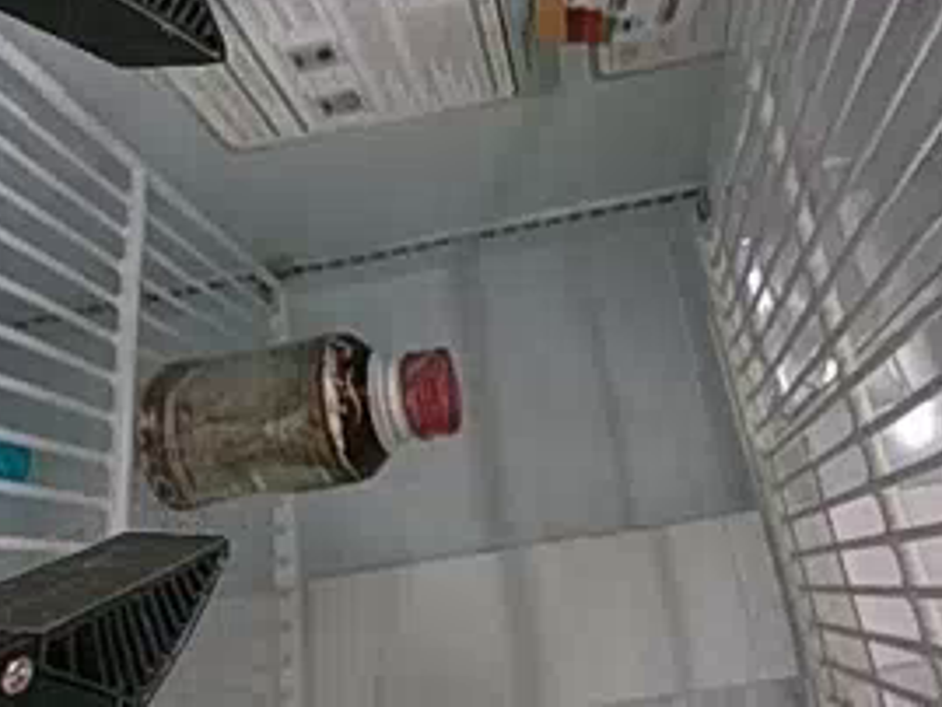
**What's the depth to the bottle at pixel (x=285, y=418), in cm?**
29.8 centimeters.

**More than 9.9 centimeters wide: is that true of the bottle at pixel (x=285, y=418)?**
Nope.

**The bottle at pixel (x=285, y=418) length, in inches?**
5.1 inches.

